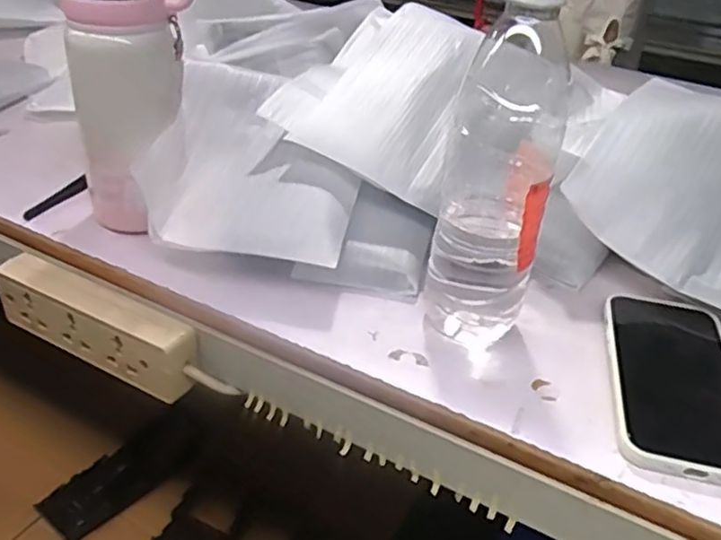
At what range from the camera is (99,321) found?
1.574 ft

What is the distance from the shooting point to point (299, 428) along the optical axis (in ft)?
2.88

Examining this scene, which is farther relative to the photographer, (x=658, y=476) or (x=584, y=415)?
(x=584, y=415)

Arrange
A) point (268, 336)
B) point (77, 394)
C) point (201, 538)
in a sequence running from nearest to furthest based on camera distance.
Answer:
1. point (268, 336)
2. point (201, 538)
3. point (77, 394)

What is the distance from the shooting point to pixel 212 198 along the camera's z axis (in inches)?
20.54

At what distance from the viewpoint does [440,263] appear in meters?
0.45

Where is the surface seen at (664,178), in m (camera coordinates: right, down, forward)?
(0.217, -0.065, 0.490)

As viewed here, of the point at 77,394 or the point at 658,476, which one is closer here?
the point at 658,476

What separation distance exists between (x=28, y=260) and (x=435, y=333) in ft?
1.08

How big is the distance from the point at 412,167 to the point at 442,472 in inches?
8.88

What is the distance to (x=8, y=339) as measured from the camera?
1076mm

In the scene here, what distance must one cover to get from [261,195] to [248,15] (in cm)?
30.0

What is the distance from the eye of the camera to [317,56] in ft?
2.23

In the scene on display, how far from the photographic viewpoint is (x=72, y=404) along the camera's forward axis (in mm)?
1185

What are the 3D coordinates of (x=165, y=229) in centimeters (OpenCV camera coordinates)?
(-14.3, -3.0, 49.7)

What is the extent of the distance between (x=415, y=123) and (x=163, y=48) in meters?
0.20

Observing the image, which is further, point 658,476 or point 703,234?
point 703,234

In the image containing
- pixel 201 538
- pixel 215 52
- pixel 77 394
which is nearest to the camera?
pixel 215 52

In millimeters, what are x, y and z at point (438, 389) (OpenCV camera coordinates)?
(47, 73, 413)

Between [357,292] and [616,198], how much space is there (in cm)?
19.7

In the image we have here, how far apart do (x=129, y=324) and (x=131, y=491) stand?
48.8 cm

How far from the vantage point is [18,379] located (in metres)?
1.12

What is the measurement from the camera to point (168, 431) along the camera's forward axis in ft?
2.99
